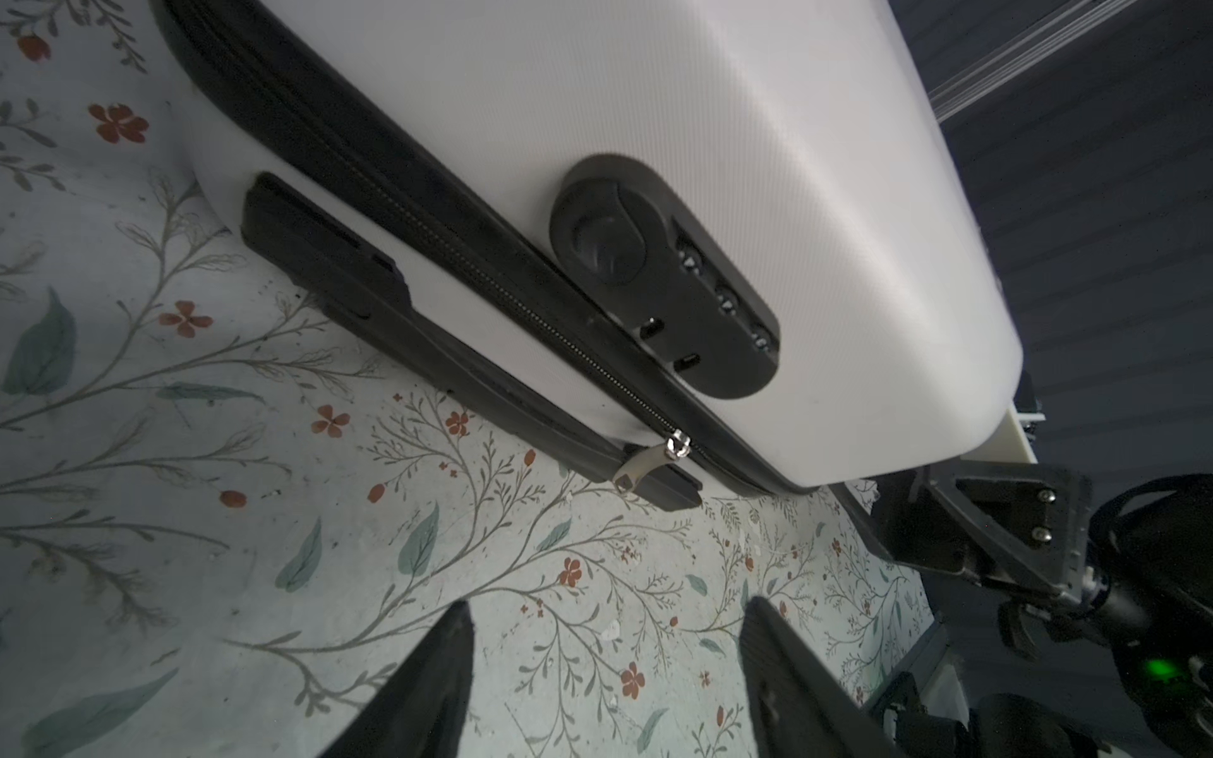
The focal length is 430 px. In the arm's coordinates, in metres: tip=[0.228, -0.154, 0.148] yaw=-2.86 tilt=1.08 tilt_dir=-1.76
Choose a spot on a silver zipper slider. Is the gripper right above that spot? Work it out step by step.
Silver zipper slider: at (671, 451)
Where the gripper would land: (402, 611)
Offset right in the image ≈ 0.065 m
Offset up in the image ≈ 0.055 m
Image right, in the arm's axes = (cos(yaw), sin(yaw)) = (cos(-2.86), sin(-2.86)) = (-0.961, -0.278)
Image up, in the arm's axes = (-sin(yaw), cos(yaw)) = (0.278, -0.961)
Move = offset right * image right + offset up * image up = 0.065 * (-0.961, -0.278) + 0.055 * (0.278, -0.961) = (-0.047, -0.071) m
Goal = tip + move = (0.228, -0.154) + (-0.047, -0.071) = (0.181, -0.225) m
Length of the move = sqrt((-0.047)^2 + (-0.071)^2) = 0.085 m
Lined up (within 0.02 m)? 0.085 >= 0.02, so no
